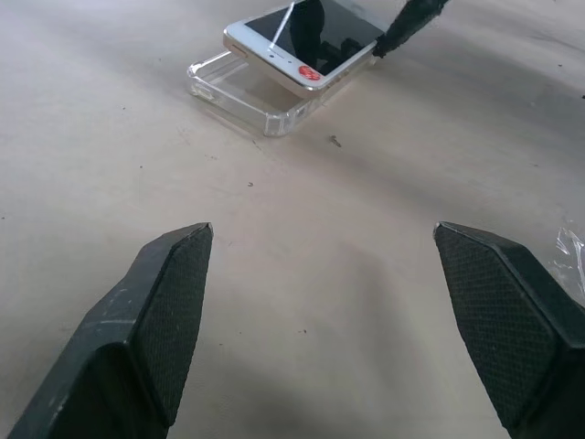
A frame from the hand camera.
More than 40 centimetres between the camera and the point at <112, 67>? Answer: no
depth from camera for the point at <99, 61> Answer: From where the picture was taken, the point at <99, 61> is about 17.5 centimetres away.
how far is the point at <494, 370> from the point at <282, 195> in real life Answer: A string stretched from the point at <282, 195> to the point at <494, 370> would measure 9.3 centimetres.
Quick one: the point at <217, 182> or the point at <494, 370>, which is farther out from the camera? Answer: Of the point at <494, 370> and the point at <217, 182>, the more distant from the viewpoint is the point at <217, 182>.
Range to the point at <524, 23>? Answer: The camera is separated from the point at <524, 23> by 32.8 centimetres.
